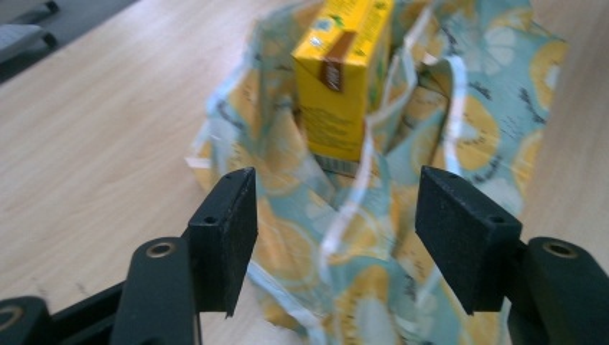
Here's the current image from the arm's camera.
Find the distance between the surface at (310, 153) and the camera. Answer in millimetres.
227 millimetres
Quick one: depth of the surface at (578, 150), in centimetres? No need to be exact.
23 centimetres
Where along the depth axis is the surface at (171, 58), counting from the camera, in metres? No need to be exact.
0.36 metres
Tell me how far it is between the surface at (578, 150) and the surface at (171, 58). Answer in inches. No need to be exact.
16 inches
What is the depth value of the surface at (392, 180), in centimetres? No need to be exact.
22 centimetres
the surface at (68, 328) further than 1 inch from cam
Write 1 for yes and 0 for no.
1
